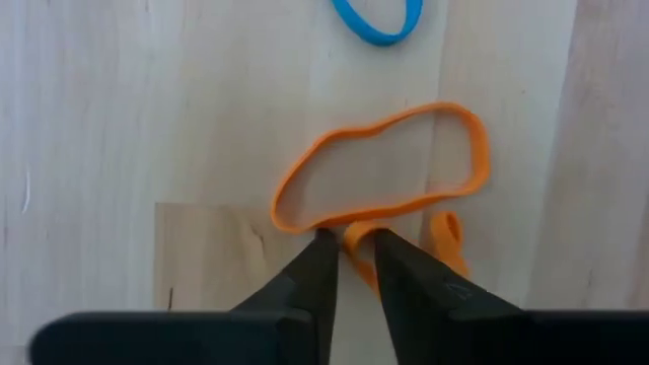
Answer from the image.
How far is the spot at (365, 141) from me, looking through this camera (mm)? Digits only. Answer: 106
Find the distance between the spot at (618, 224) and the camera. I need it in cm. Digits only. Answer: 12.5
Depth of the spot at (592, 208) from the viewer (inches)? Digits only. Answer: 4.8
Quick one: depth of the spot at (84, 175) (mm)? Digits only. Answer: 96
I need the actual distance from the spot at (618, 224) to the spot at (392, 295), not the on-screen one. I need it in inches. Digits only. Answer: 4.1
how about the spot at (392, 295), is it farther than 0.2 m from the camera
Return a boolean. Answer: false
